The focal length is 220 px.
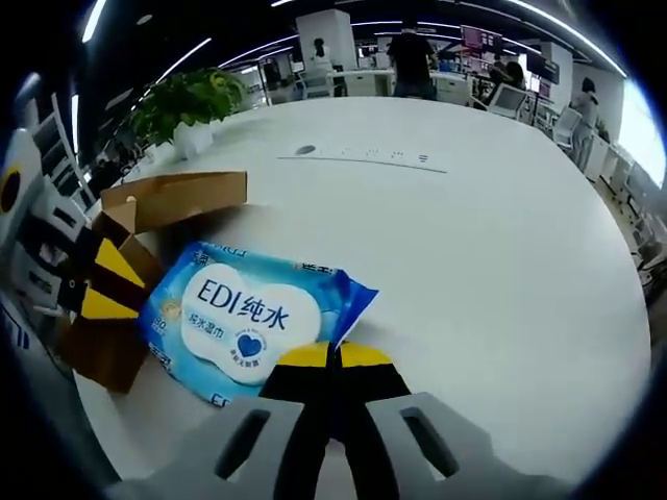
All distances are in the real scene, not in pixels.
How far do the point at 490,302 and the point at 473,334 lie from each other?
34 millimetres

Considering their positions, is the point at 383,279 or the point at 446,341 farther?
the point at 383,279

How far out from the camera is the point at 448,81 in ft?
5.868

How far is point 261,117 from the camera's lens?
0.738 meters

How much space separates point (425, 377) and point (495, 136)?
0.544 meters

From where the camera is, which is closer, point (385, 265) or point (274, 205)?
point (385, 265)

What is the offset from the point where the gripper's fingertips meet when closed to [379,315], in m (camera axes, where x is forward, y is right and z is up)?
(0.028, 0.023, 0.004)

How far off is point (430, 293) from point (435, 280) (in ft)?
0.043

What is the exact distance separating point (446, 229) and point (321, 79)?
3.237 m

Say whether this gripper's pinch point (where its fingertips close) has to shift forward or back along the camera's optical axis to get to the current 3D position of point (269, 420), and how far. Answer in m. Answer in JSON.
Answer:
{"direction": "back", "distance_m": 0.079}

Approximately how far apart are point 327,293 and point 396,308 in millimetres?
57

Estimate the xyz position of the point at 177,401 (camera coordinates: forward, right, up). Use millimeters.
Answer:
(114, -132, -132)

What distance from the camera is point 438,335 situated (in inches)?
5.33

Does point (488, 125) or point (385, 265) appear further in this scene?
point (488, 125)

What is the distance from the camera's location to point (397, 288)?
168 mm

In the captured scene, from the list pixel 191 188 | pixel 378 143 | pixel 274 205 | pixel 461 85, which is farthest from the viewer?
pixel 461 85

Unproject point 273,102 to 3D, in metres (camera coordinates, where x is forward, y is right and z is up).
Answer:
(4.287, -1.441, 3.430)

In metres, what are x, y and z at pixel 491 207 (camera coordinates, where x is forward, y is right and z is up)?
(0.214, 0.191, 0.047)

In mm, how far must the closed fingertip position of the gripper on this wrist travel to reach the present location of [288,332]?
39

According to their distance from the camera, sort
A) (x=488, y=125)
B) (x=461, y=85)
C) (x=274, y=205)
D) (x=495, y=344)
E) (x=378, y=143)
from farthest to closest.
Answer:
(x=461, y=85)
(x=488, y=125)
(x=378, y=143)
(x=274, y=205)
(x=495, y=344)

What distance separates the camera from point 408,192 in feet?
0.823

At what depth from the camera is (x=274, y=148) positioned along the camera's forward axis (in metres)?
0.422

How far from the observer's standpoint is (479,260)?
0.558 ft

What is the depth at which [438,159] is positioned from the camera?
0.301 meters

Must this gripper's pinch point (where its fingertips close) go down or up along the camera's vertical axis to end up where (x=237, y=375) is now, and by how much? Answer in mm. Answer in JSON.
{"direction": "down", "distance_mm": 23}

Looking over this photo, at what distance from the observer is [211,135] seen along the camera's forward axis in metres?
0.580

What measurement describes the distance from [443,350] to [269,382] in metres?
0.119
